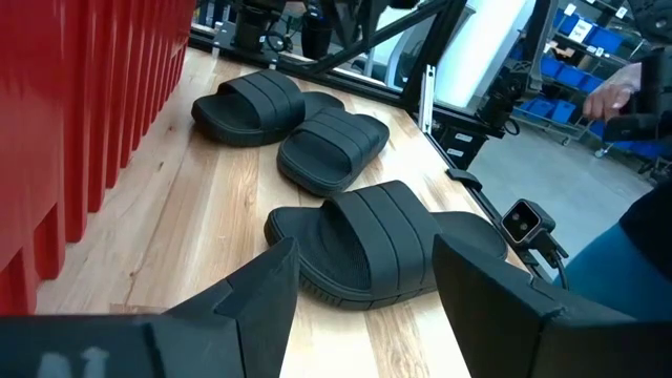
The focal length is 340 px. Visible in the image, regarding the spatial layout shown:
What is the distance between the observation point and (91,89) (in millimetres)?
182

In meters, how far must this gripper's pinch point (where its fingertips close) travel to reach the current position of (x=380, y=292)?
0.165

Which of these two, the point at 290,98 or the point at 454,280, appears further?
the point at 290,98

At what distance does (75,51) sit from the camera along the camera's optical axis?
15.5cm

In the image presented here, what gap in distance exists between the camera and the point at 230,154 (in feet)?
1.271

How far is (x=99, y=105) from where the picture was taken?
20.1 centimetres

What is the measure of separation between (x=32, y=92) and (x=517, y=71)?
0.875 metres

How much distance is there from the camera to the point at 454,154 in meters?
0.884

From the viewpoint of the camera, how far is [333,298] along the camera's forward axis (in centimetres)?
25.5

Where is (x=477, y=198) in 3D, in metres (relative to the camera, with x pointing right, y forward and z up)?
(0.214, 0.525, -0.011)

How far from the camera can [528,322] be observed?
6.2cm

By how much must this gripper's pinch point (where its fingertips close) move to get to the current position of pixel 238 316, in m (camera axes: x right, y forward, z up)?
(-0.027, -0.052, -0.002)

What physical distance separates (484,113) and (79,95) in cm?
88.5

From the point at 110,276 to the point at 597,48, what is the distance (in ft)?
19.393

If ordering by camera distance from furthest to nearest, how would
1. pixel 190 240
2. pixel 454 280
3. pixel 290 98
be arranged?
pixel 290 98 → pixel 190 240 → pixel 454 280

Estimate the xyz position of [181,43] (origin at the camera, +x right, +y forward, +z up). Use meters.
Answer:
(-0.199, 0.425, 0.187)

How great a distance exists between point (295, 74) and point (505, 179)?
117.91 inches

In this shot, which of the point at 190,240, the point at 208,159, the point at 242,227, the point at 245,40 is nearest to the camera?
the point at 190,240

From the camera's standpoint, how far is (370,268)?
10.12 inches

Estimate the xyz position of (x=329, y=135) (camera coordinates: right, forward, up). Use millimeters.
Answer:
(-11, 391, 64)

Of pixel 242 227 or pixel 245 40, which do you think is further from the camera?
pixel 245 40

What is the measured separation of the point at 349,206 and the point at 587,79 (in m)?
5.812

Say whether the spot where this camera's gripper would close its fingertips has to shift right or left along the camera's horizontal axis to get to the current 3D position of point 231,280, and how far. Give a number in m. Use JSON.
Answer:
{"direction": "left", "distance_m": 0.033}

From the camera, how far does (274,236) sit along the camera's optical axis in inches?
10.81

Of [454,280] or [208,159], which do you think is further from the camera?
[208,159]

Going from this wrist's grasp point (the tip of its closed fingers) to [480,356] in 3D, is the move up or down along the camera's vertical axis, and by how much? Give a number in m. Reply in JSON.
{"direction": "down", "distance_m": 0.019}

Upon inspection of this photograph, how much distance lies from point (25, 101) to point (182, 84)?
406mm
